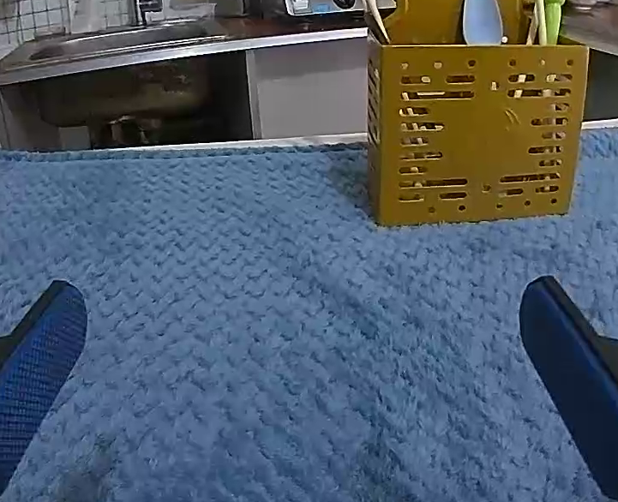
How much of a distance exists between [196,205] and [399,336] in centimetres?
21.1

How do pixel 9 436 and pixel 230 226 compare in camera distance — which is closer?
pixel 9 436

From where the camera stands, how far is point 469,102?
0.33 m

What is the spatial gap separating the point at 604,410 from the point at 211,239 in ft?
1.05

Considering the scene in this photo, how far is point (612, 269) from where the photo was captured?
308 mm

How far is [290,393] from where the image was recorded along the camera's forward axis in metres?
0.25

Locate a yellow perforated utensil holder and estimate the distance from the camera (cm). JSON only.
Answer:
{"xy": [477, 132], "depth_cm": 34.1}

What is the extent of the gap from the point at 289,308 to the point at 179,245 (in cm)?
10.5

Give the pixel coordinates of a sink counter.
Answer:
(129, 38)

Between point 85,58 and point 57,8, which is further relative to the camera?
point 57,8

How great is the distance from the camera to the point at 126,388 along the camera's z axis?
0.25m

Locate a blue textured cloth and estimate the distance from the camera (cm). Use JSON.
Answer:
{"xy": [215, 277], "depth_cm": 33.0}

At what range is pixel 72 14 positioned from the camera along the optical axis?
1.35 metres

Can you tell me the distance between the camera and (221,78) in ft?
3.95

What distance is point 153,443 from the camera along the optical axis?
0.22 m

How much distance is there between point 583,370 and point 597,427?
1.1 cm

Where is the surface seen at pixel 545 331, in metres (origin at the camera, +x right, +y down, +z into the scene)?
(0.048, 0.018, 0.101)

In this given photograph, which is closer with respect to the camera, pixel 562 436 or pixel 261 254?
pixel 562 436

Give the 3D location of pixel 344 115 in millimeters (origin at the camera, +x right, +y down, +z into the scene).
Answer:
(88, -335, 1282)

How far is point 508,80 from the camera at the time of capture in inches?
12.67
